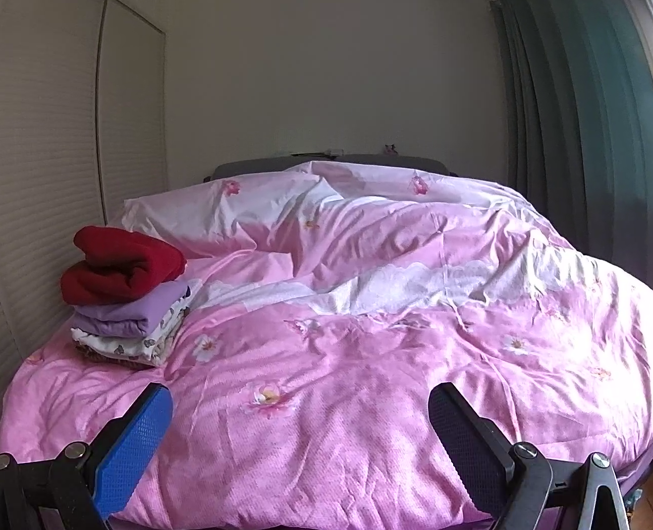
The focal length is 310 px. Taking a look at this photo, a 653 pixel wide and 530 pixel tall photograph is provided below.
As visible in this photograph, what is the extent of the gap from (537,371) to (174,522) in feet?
1.984

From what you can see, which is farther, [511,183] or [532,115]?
[511,183]

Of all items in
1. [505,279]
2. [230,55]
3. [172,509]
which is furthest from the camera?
[230,55]

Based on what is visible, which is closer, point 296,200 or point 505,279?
point 505,279

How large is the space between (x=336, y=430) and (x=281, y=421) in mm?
71

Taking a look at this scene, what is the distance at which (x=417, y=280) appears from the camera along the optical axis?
0.709m

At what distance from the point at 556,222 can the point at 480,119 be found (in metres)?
1.138

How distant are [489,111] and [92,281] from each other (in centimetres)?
303.8

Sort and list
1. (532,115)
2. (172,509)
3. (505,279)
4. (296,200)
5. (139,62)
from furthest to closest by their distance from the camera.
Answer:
1. (532,115)
2. (139,62)
3. (296,200)
4. (505,279)
5. (172,509)

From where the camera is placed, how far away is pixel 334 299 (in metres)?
0.659

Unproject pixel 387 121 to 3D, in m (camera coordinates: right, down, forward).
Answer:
(0.520, -1.193, 2.350)

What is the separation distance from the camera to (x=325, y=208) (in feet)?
2.811

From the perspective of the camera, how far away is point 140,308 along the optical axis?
431mm

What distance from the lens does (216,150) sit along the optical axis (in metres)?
2.334

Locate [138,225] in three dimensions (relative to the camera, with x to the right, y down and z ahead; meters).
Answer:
(-0.559, -0.132, 0.809)

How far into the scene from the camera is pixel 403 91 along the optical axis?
2.272m

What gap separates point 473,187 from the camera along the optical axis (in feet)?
3.094

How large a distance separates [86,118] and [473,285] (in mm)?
1961

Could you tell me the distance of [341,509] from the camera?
0.253 metres

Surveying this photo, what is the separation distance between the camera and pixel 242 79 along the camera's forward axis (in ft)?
7.152

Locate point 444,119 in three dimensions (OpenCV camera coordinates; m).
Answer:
(1.027, -1.266, 2.344)

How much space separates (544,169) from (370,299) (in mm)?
2147

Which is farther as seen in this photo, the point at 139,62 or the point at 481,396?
the point at 139,62
